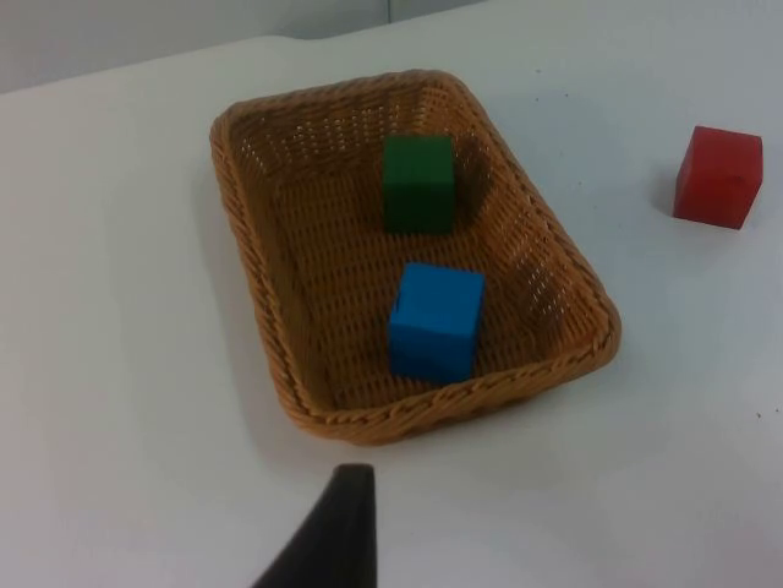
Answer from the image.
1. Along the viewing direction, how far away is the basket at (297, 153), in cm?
Roughly 57.4 centimetres.
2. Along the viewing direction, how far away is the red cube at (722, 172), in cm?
Roughly 52.6 centimetres.
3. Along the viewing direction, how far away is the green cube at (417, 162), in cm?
Roughly 51.6 centimetres.
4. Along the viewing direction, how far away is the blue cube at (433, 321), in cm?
Roughly 42.6 centimetres.
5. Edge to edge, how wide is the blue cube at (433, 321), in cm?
4.9 centimetres
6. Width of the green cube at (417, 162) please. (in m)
That'd be about 0.047 metres.
